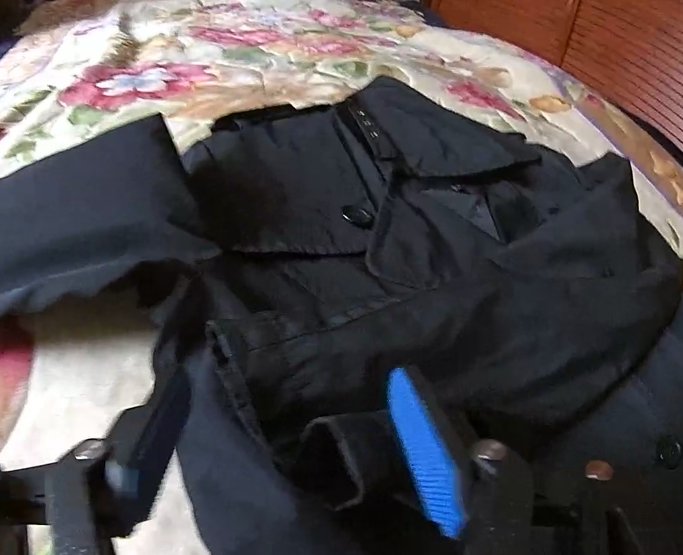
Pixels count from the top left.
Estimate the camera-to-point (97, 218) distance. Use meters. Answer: 0.158 meters
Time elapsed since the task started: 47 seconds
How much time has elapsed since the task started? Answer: 47 seconds
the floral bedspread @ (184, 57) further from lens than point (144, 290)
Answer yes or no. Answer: yes
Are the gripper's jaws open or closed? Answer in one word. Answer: Open
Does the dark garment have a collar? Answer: Yes, it does.
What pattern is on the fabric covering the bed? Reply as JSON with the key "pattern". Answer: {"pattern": "floral"}
